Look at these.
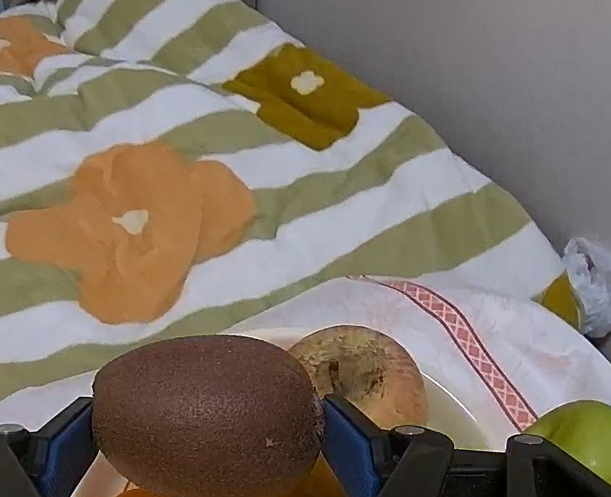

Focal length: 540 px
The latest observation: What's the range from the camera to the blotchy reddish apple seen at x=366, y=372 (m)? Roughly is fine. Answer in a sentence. The range from the camera to the blotchy reddish apple seen at x=366, y=372 is 0.21 m.
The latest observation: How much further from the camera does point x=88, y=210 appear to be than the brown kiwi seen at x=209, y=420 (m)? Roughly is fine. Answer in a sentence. The depth of point x=88, y=210 exceeds that of the brown kiwi seen at x=209, y=420 by 0.45 m.
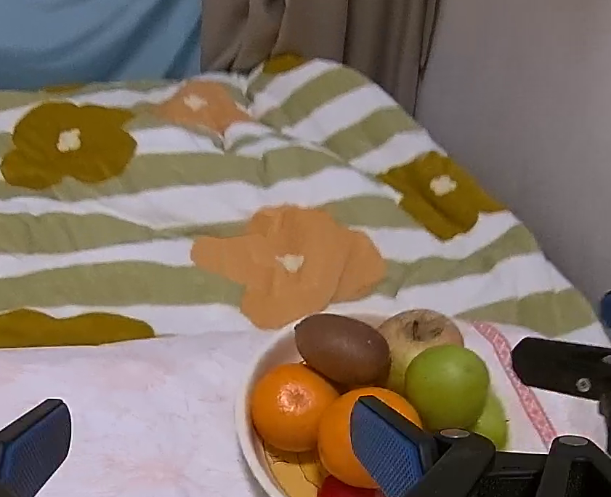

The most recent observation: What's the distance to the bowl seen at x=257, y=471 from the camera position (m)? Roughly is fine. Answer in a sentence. The camera's distance to the bowl seen at x=257, y=471 comes out to 0.30 m.
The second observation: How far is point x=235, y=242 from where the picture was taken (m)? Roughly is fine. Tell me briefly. The scene depth at point x=235, y=242 is 0.80 m.
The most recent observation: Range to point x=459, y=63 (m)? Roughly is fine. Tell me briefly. The z-distance from the camera to point x=459, y=63 is 1.33 m.
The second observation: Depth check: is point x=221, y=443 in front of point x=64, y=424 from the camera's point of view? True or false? False
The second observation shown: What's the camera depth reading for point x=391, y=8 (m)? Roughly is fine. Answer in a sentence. The estimated depth of point x=391, y=8 from the camera is 1.38 m.
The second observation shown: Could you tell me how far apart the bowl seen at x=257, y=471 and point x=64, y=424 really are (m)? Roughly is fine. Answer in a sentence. Measured point to point, the bowl seen at x=257, y=471 and point x=64, y=424 are 0.19 m apart.
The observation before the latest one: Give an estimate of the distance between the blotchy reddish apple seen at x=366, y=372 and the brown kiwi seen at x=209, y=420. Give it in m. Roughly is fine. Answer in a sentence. Measured in 3D, the distance from the blotchy reddish apple seen at x=366, y=372 to the brown kiwi seen at x=209, y=420 is 0.10 m.
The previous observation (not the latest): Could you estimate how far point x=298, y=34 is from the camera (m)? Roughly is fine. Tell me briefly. In camera coordinates, point x=298, y=34 has a depth of 1.24 m.
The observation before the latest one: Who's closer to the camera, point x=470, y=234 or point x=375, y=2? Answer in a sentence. The nearer to the camera, of point x=470, y=234 and point x=375, y=2, is point x=470, y=234.
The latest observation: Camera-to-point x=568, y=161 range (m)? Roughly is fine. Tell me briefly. Along the camera's viewing axis, point x=568, y=161 is 1.03 m out.
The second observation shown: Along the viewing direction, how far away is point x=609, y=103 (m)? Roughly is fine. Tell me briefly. Point x=609, y=103 lies at roughly 0.90 m from the camera.
